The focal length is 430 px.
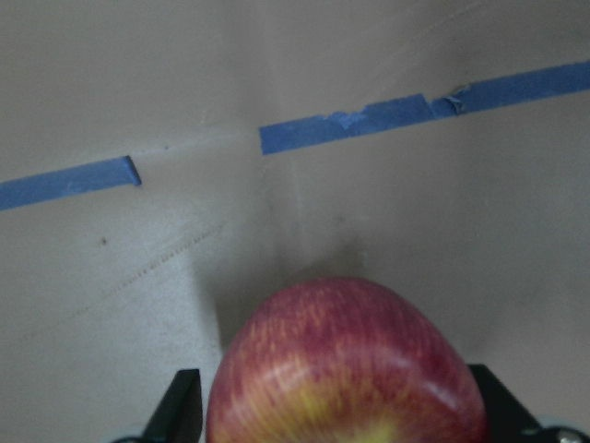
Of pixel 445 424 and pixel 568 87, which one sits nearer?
pixel 445 424

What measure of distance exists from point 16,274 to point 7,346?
0.030 metres

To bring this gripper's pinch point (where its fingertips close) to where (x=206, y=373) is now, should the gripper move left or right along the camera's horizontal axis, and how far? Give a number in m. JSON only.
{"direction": "left", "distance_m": 0.047}

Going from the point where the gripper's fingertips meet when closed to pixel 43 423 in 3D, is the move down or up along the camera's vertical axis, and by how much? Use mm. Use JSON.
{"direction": "down", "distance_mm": 24}

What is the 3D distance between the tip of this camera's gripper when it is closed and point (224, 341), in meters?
0.042

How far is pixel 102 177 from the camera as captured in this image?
0.518 feet

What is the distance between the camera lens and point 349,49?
0.150 metres

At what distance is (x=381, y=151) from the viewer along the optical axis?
15.4 cm

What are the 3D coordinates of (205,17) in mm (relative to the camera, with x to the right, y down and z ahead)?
(-32, -71, 149)

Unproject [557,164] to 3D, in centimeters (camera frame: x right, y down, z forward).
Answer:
(9.3, -2.0, 15.3)

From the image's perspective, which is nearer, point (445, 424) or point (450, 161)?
point (445, 424)

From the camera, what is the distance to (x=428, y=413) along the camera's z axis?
105mm

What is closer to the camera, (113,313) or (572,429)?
(572,429)

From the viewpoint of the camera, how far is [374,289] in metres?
0.137

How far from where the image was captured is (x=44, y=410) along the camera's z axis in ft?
0.563

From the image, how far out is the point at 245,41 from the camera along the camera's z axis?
150 millimetres

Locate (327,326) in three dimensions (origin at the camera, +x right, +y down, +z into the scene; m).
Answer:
(0.008, 0.028, 0.114)

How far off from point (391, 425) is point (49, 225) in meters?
0.138

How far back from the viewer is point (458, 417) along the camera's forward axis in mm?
108

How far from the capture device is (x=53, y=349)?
168 mm

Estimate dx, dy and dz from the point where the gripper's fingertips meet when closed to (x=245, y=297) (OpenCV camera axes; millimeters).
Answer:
(-31, -29, 2)

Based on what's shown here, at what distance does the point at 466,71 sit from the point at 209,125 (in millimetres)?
92

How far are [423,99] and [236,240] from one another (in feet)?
0.276

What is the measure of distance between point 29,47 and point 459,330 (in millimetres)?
188

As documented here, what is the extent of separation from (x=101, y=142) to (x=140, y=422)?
11.0cm
